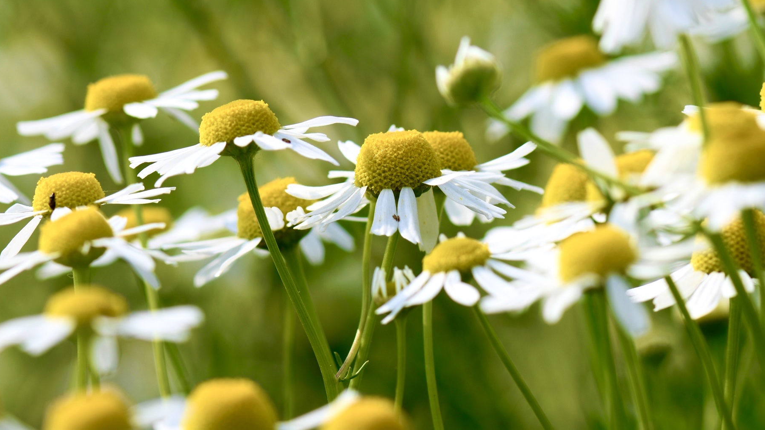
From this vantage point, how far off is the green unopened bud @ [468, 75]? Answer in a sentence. The camera is 5 inches from the green unopened bud @ [468, 75].
